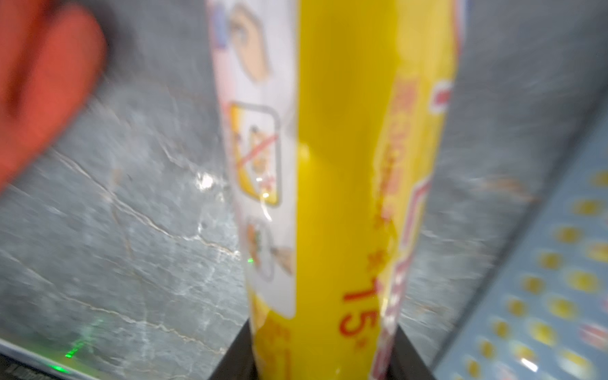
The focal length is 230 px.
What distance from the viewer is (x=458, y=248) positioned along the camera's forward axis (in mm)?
137

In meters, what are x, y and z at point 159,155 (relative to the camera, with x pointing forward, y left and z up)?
(0.123, 0.075, 0.017)

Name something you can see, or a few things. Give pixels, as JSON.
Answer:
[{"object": "roll", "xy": [339, 196]}, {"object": "orange glove", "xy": [30, 90]}]

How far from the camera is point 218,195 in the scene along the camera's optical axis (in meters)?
0.13

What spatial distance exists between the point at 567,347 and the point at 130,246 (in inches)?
8.78

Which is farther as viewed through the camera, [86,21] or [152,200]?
[152,200]

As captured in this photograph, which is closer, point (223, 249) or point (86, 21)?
point (86, 21)

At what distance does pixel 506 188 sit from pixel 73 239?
0.816ft

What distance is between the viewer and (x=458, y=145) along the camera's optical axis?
12.0cm

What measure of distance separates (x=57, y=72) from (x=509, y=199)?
0.23 metres

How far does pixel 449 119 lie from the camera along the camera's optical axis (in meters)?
0.12

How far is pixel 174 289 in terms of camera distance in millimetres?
147

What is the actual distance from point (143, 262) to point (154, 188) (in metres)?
0.04

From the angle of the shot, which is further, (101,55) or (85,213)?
(85,213)

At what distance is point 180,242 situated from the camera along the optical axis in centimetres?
13.8

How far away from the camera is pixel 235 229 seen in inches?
5.30

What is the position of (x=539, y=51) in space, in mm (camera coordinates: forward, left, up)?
(107, -116, 64)

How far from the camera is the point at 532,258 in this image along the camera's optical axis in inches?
4.72
